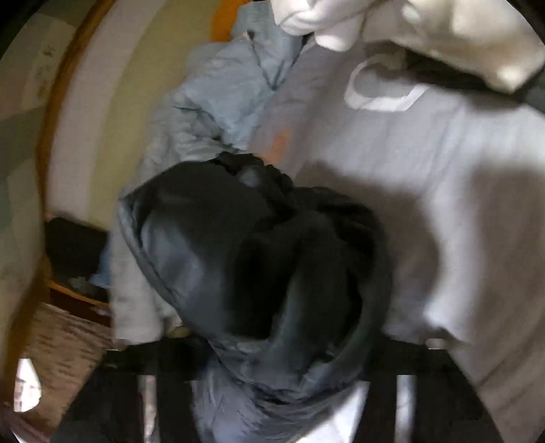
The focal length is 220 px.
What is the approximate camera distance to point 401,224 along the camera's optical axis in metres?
0.113

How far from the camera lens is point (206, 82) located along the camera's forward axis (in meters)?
0.393

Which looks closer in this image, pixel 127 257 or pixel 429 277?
pixel 429 277

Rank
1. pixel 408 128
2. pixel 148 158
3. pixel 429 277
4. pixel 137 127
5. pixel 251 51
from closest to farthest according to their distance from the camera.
pixel 429 277, pixel 408 128, pixel 251 51, pixel 148 158, pixel 137 127

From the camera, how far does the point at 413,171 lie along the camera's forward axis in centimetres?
11.1

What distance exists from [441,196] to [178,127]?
0.546 metres

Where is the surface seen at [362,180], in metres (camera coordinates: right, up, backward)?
(0.066, 0.031, -0.151)

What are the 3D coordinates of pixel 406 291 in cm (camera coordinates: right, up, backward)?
(7.2, -3.7, -9.7)

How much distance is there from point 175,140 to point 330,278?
0.545m

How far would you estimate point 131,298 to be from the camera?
57.7 cm

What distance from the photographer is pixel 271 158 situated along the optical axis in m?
0.313

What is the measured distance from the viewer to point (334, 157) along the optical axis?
0.611 feet

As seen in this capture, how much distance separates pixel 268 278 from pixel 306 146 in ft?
0.676

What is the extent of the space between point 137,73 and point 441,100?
1007 mm

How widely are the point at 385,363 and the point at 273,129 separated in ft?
1.148

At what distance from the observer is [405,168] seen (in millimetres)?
117

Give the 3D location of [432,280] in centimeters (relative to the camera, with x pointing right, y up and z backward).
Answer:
(8.1, -2.9, -8.6)

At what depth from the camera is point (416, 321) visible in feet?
0.281

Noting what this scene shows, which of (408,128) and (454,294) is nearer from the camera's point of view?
(454,294)

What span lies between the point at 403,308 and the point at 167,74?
100.1 cm

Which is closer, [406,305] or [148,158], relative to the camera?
[406,305]

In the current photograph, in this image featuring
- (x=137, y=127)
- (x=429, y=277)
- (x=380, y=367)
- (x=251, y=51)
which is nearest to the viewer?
(x=380, y=367)

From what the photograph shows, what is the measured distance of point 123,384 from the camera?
4.3 centimetres
